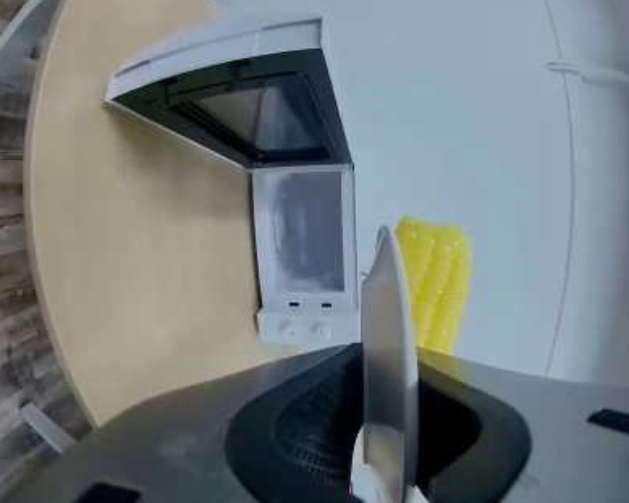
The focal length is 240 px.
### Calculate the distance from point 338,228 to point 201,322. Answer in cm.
31.5

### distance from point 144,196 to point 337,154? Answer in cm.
29.7

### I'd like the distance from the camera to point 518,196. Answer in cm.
82.8

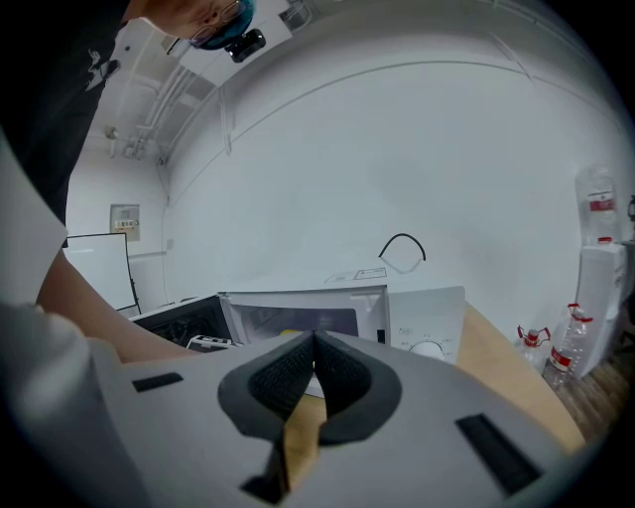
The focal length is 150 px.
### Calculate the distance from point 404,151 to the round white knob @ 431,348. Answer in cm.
77.2

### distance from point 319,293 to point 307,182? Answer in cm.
70.5

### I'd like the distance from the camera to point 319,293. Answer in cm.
19.5

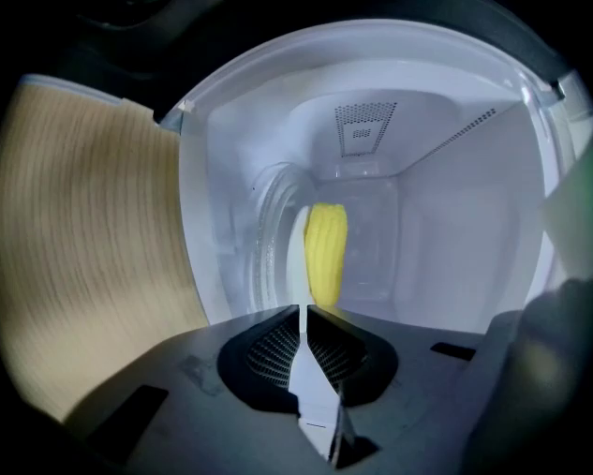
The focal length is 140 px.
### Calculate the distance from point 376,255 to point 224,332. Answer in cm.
28.7

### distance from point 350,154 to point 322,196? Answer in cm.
9.9

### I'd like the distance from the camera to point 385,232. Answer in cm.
25.0

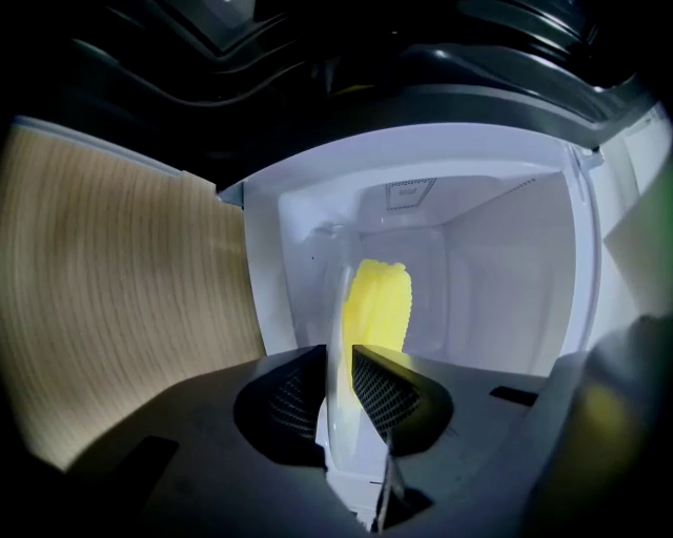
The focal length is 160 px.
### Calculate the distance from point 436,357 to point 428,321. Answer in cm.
9.2

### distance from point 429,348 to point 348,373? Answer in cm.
28.3

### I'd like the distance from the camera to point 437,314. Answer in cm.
28.1

